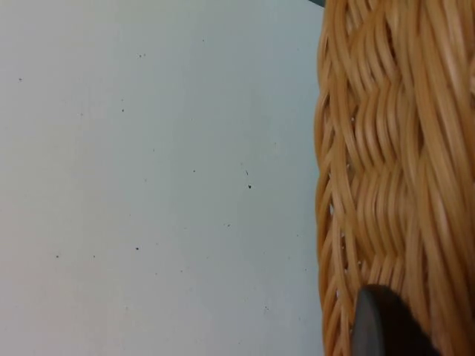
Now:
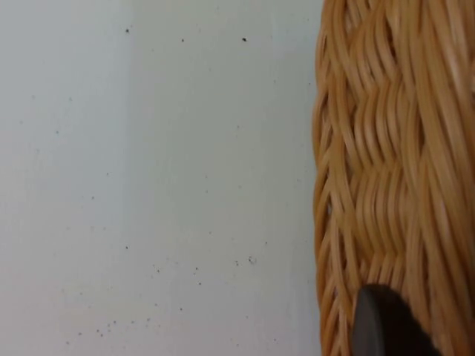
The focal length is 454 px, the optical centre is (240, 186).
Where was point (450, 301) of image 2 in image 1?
on the gripper
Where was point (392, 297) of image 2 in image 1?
on the gripper
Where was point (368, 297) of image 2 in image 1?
on the gripper
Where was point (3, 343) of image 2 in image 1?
out of view
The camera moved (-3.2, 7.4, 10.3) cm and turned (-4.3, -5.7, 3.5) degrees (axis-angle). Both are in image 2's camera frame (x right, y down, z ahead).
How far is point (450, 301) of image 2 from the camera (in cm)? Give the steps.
Match in image 1: it moves with the camera, so can't triangulate
Depth ~ 10.9 cm
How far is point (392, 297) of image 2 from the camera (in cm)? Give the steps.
Match in image 1: it moves with the camera, so can't triangulate
Depth ~ 10.7 cm
